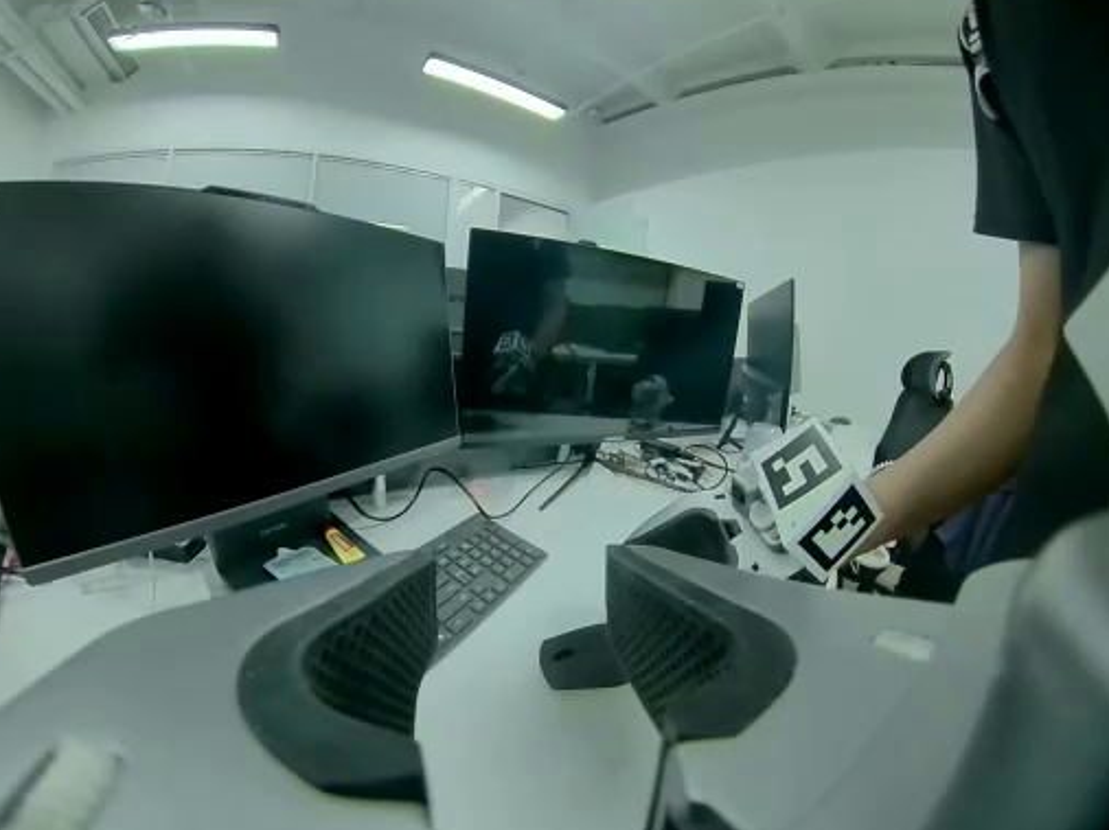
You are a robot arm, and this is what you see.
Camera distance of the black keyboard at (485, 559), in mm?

The black keyboard at (485, 559) sits about 405 mm away.

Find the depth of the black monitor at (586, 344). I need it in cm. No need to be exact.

59 cm from the camera.

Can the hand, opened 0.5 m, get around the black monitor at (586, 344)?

Yes.

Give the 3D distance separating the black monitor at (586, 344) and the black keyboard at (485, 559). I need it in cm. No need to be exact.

I get 39 cm.

